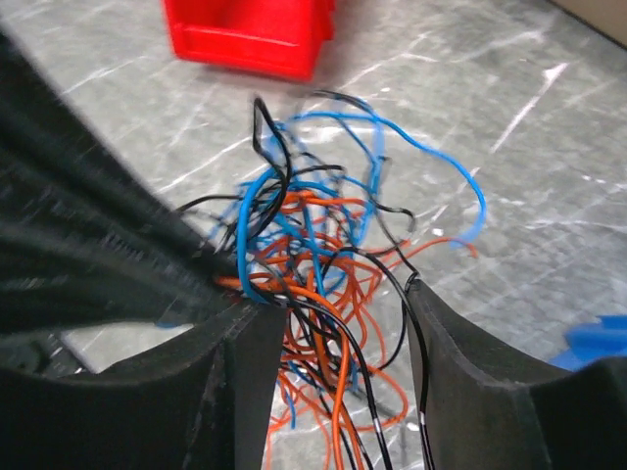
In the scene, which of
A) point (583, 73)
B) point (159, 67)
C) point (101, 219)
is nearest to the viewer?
point (101, 219)

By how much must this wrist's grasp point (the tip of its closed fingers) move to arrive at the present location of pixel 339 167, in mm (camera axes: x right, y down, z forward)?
(10, -71, 189)

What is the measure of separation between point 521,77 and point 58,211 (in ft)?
1.141

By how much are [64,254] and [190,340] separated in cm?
3.2

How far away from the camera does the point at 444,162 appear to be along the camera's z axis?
12.90 inches

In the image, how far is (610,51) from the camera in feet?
1.041

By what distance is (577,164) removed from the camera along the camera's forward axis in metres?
0.306

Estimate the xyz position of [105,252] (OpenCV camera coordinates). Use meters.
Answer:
(-0.044, 0.004, 0.095)

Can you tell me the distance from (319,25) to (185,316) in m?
0.289

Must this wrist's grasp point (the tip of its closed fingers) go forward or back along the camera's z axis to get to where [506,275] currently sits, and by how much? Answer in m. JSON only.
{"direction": "forward", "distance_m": 0.153}

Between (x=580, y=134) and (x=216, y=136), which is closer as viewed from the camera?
(x=580, y=134)

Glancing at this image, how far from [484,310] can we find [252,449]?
240 millimetres

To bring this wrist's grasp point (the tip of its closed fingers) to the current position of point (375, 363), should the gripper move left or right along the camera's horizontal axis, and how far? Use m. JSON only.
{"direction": "right", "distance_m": 0.035}

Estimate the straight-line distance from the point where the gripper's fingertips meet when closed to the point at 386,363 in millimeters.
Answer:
181

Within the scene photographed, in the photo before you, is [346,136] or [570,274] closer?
[570,274]

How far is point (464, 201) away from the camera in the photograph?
31.9 cm

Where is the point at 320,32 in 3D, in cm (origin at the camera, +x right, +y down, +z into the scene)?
(0.7, -16.6, 34.8)

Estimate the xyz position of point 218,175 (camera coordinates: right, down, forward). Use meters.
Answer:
(-0.078, -0.049, 0.364)

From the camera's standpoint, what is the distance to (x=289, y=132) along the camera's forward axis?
0.360 meters

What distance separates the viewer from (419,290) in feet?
0.407

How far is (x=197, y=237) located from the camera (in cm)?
11.5

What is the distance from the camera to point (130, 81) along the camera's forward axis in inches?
15.74

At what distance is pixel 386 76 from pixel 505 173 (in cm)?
12.7

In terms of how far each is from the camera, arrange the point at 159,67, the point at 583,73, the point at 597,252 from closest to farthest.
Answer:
the point at 597,252 < the point at 583,73 < the point at 159,67

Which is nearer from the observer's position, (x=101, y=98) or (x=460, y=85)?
(x=460, y=85)

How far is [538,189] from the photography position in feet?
1.013

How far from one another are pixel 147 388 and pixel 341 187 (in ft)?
0.955
